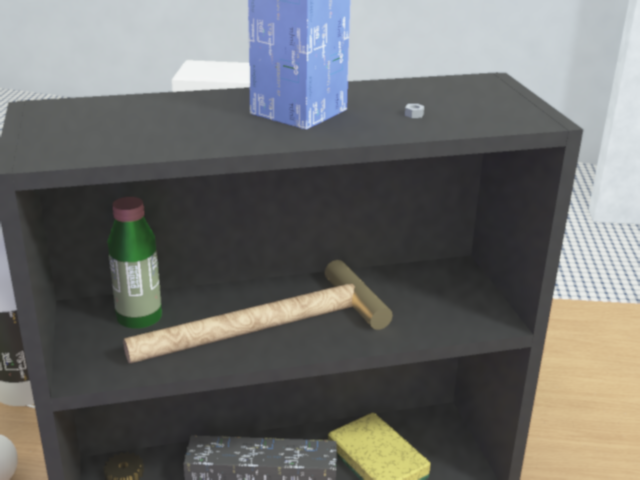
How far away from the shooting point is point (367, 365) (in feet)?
2.862

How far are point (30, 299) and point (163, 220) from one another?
21.7 cm

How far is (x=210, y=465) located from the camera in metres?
0.999

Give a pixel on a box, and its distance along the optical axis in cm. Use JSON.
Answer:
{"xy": [259, 459], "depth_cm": 100.6}

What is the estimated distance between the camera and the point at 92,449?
3.474ft

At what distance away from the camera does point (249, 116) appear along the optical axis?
2.658 ft

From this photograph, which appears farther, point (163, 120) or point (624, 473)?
point (624, 473)

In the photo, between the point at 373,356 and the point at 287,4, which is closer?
the point at 287,4

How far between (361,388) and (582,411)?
31.9cm

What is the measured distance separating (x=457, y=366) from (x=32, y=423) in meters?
0.574

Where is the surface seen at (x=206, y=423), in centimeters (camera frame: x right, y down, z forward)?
(-14.5, 23.4, 108.2)

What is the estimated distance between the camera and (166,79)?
13.954 ft

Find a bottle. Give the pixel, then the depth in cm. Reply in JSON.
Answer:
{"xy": [134, 266], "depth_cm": 86.6}

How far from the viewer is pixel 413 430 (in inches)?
43.88

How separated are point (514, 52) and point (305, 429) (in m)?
2.927

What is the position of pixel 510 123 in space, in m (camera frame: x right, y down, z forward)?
(0.181, -0.111, 0.807)

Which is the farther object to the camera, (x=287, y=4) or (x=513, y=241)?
(x=513, y=241)

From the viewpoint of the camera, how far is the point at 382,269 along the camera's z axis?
1.020 metres

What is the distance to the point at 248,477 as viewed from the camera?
3.302 feet
